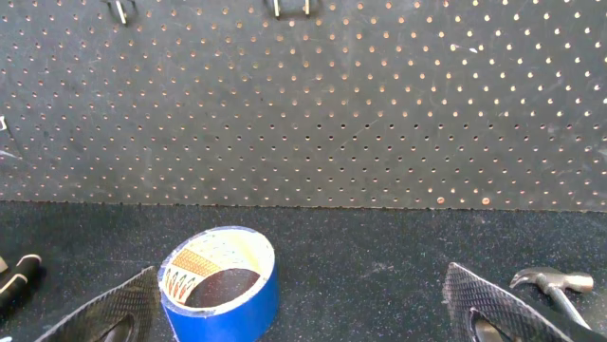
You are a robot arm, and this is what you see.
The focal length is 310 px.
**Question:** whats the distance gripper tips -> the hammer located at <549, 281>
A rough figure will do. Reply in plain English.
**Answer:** Distance from the fingertips to the hammer located at <549, 281>: 0.27 meters.

